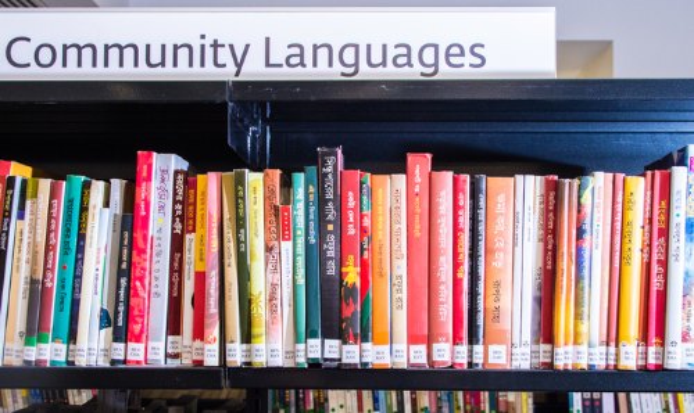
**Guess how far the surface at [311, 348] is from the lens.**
around 109.3 cm

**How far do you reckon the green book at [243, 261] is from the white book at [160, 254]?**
around 9.9 cm

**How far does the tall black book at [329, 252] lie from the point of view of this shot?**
around 110.0 cm

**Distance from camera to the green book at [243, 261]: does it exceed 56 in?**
no

